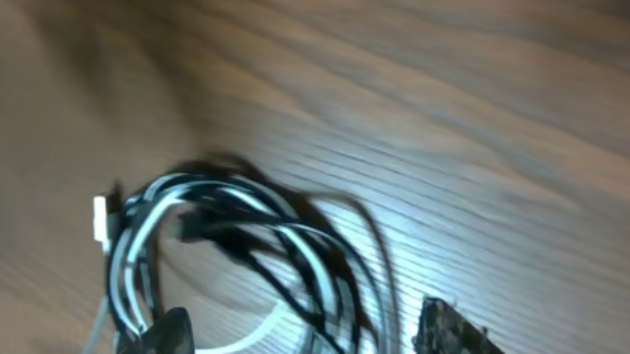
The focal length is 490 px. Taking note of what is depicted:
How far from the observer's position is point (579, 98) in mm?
172

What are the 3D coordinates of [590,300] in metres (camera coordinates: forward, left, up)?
(0.183, -0.101, -0.045)

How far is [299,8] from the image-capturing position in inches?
8.15

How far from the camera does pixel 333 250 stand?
0.729ft

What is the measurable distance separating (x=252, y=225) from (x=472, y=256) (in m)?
0.096

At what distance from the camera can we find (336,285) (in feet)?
0.727

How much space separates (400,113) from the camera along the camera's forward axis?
7.81 inches

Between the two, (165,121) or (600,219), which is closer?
(600,219)

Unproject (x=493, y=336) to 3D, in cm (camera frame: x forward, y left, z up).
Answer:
(20.0, -7.2, -6.5)

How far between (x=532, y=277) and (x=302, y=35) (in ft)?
0.440

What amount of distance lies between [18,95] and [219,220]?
0.166 meters

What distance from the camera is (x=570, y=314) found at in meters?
0.186

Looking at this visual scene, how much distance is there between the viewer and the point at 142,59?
24.7cm

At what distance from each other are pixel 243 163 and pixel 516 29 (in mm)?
129

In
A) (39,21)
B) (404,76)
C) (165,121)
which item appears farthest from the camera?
(39,21)

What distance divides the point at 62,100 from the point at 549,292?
0.874 feet

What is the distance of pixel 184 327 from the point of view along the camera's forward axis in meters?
0.092

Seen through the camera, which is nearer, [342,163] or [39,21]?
[342,163]

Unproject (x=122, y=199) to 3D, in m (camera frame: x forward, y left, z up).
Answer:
(0.272, 0.109, -0.013)

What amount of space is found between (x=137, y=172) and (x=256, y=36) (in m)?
0.103

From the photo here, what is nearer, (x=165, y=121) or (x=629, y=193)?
(x=629, y=193)

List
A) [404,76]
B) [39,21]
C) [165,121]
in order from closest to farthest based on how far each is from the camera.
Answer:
[404,76] < [165,121] < [39,21]

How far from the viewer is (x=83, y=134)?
275 millimetres
